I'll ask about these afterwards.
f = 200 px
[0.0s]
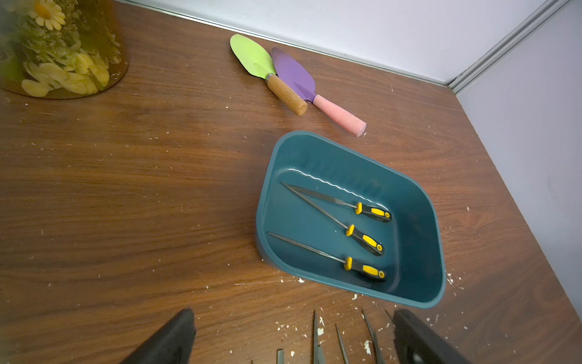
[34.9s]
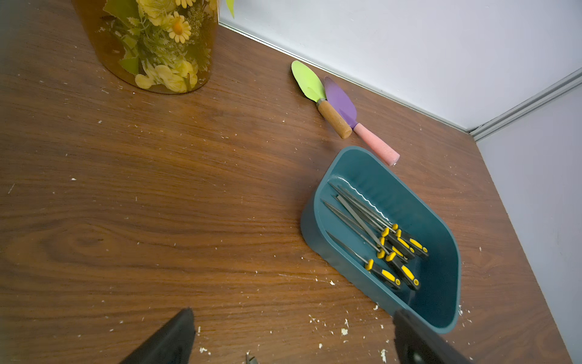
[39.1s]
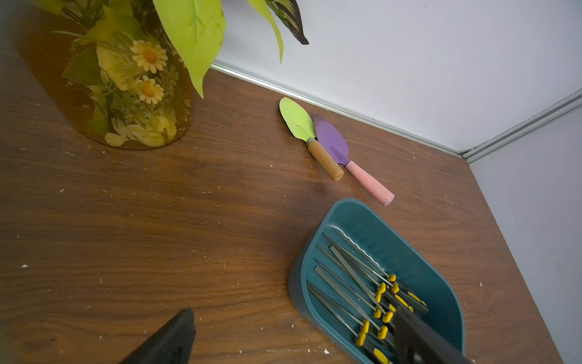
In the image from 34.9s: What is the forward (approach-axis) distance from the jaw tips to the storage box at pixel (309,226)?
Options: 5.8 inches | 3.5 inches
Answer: 5.8 inches
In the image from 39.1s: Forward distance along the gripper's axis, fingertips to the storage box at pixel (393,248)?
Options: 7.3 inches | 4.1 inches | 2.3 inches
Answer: 7.3 inches
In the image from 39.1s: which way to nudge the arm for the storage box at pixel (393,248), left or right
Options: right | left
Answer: right
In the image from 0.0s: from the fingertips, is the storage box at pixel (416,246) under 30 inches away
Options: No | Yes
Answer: Yes
